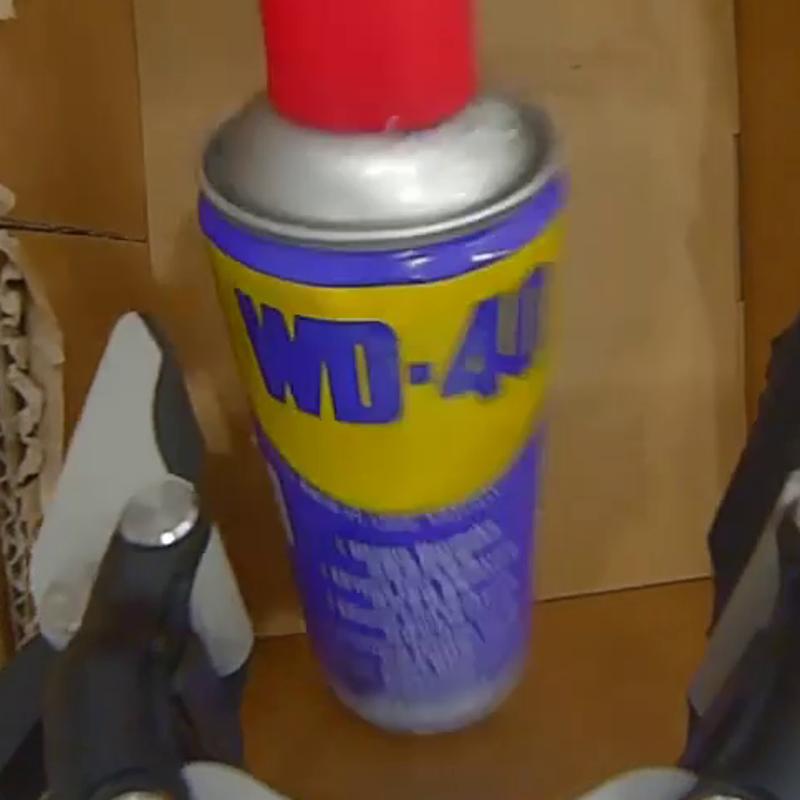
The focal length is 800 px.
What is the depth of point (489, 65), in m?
0.273
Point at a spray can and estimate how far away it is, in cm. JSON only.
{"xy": [378, 211], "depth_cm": 11.0}
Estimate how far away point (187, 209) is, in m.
0.256
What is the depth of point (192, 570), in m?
0.085
